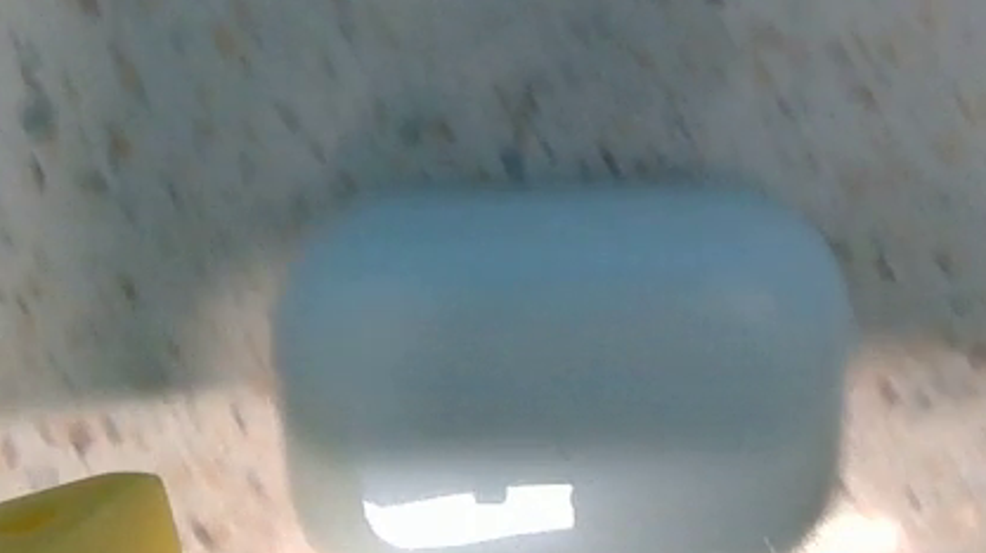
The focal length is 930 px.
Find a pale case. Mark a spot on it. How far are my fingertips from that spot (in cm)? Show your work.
Where the fingertips would meet: pixel (605, 521), depth ≈ 9.3 cm
Pale case: pixel (561, 379), depth ≈ 8.9 cm
Ahead = object depth - fingertip depth = 8.9 - 9.3 = -0.4 cm
Right of the fingertips ≈ -0.4 cm
Down from the fingertips ≈ -1.5 cm
Total distance = sqrt(ahead^2 + right^2 + down^2) = sqrt((-0.4)^2 + (-0.4)^2 + (-1.5)^2) = 1.6 cm
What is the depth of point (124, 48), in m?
0.103
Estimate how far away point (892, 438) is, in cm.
11.2
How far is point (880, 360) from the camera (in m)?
0.110
